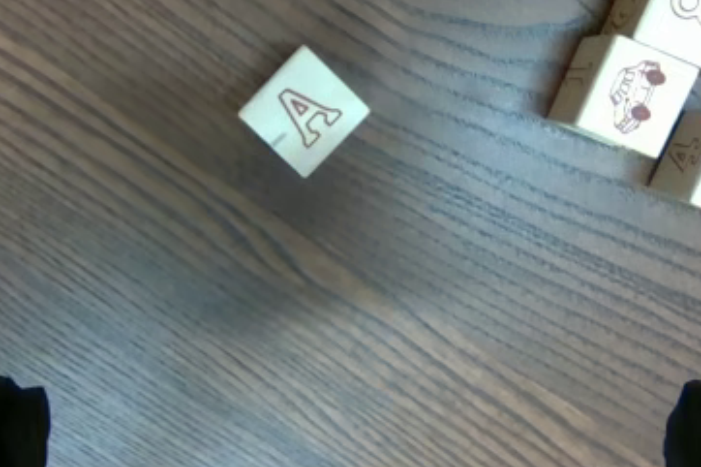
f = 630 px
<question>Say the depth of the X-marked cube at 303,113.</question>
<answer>The X-marked cube at 303,113 is at a depth of 7.6 in.</answer>
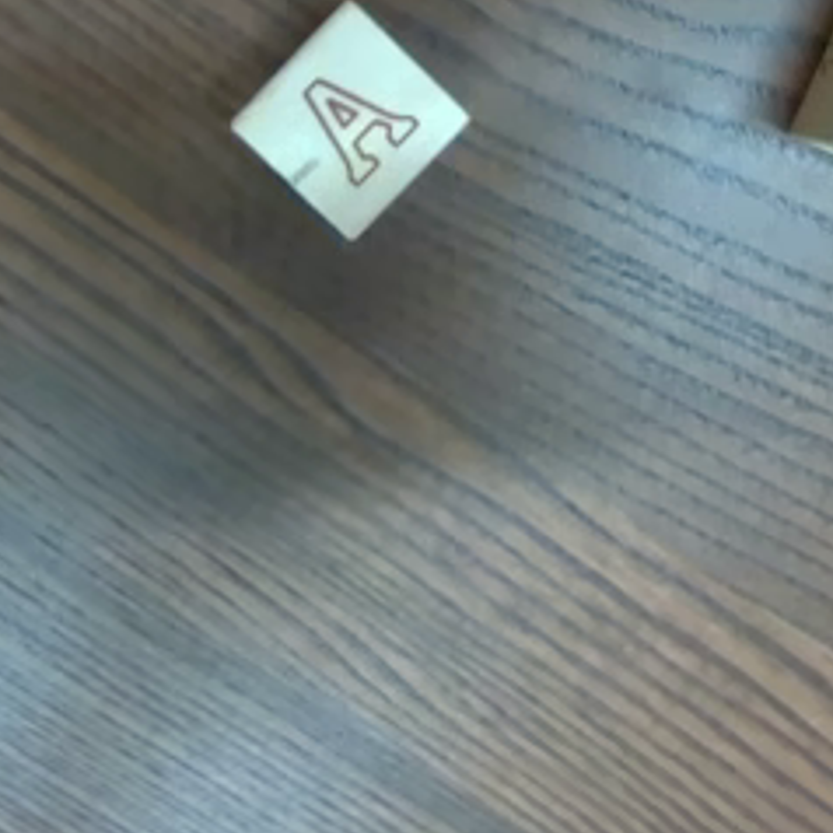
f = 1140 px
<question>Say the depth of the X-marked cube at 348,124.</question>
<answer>The X-marked cube at 348,124 is at a depth of 7.7 in.</answer>
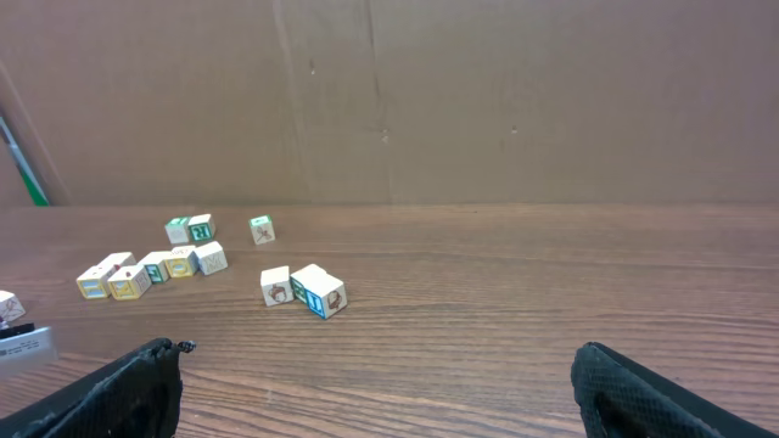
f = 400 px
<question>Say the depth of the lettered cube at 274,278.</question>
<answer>The lettered cube at 274,278 is at a depth of 17.1 in.</answer>
